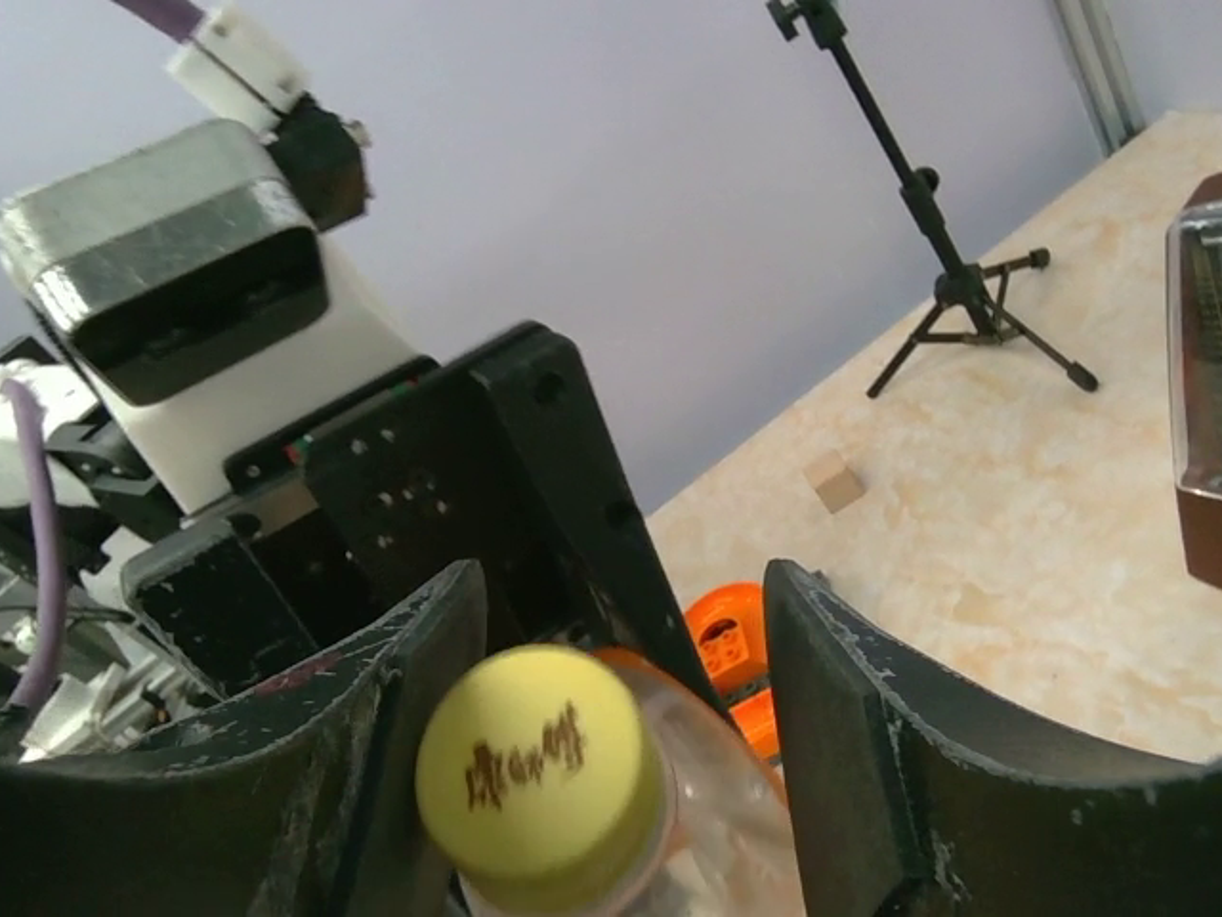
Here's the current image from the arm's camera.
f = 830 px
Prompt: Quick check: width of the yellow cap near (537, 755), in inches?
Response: 1.1

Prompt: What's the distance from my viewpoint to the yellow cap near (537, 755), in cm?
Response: 9.7

